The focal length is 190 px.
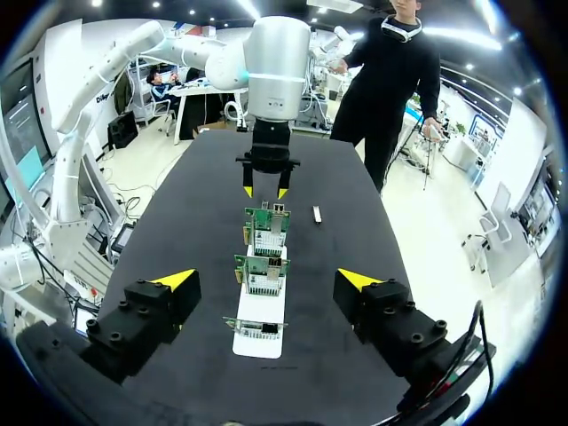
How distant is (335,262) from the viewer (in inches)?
14.35

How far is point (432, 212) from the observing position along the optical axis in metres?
1.604

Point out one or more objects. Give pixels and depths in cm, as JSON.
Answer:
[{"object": "cards", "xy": [263, 274], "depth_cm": 23.3}]

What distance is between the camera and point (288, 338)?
0.259m

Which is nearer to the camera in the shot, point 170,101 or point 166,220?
point 166,220

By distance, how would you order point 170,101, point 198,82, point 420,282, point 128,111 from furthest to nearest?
1. point 128,111
2. point 170,101
3. point 198,82
4. point 420,282

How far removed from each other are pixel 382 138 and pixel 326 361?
1079 millimetres

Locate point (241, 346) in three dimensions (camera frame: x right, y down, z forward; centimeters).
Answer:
(-5.2, 22.9, 24.4)

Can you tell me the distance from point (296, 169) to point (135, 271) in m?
0.525

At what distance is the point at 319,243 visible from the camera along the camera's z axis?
1.300 feet

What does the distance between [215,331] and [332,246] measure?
0.293m

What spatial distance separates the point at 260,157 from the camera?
0.320 meters

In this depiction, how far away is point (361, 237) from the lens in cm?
41.0

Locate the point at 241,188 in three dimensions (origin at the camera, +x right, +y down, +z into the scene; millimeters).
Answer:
(-86, -52, 505)

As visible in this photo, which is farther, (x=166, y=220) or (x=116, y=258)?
(x=116, y=258)

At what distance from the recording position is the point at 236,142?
0.683 metres

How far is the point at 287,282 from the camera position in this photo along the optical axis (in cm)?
33.4

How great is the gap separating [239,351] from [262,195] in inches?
14.56
